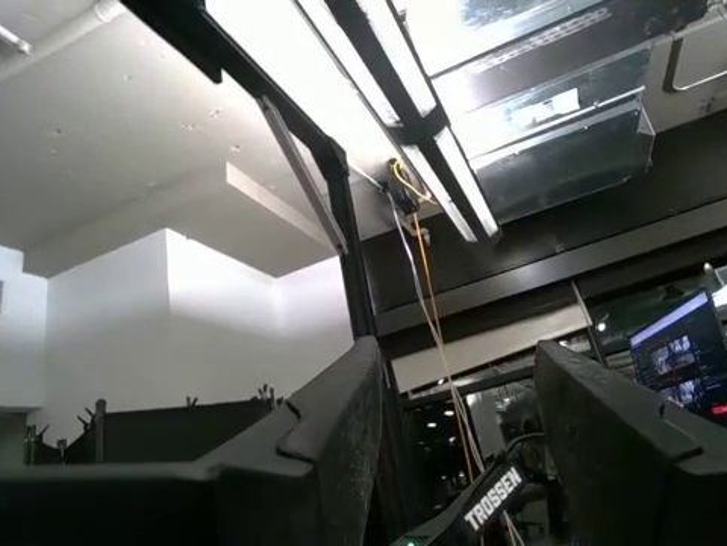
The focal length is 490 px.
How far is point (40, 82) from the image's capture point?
2412 millimetres

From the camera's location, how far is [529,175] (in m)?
3.057

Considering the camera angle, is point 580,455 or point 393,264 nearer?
point 580,455

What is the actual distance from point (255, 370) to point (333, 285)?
0.832 m

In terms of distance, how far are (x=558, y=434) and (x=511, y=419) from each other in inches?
147.29

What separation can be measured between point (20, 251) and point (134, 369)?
1.241 meters

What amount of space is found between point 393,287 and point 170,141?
184.2 centimetres

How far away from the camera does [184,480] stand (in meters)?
0.036

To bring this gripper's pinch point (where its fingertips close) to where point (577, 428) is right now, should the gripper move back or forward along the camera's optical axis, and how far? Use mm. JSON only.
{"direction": "back", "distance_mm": 27}

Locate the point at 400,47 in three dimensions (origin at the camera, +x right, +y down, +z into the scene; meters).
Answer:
(0.101, -0.598, 1.293)

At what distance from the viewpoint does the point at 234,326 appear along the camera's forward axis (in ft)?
11.235

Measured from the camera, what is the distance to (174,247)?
338.8cm

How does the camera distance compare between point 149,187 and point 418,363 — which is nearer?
point 149,187

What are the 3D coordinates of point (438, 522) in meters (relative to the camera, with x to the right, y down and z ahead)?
(0.081, 0.269, 0.520)

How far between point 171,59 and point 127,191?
1092mm

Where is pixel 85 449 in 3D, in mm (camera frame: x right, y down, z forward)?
(-1275, 817, 2411)

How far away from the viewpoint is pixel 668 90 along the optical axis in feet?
10.209

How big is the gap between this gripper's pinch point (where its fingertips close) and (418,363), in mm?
3733

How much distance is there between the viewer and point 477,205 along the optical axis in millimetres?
2210

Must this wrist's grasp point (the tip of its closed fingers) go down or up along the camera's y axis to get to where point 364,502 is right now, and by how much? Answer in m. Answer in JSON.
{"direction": "down", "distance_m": 0.021}

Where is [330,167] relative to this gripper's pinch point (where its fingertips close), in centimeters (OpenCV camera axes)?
(-8.3, -21.9, 83.9)

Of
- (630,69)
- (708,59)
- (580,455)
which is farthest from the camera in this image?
(708,59)

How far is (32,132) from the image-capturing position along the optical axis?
267.9 centimetres

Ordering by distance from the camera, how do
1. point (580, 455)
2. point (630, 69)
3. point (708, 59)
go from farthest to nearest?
point (708, 59), point (630, 69), point (580, 455)

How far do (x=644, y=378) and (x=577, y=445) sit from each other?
1.662m

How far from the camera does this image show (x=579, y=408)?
0.258 ft
